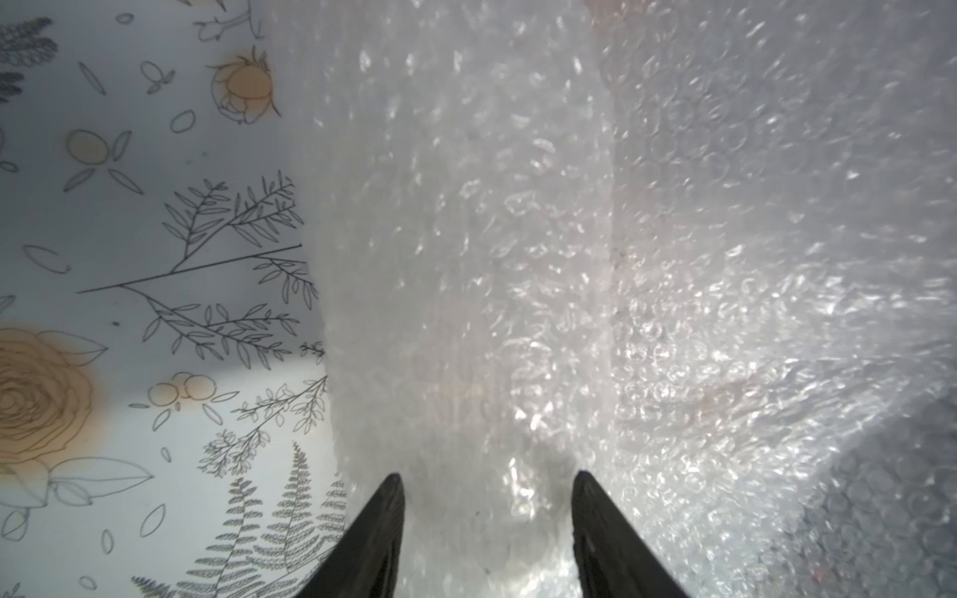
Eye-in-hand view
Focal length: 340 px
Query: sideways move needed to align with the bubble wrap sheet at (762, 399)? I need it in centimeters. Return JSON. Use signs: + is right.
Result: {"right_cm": 10.4}
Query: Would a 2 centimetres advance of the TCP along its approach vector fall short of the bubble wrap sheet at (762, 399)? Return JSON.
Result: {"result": true}
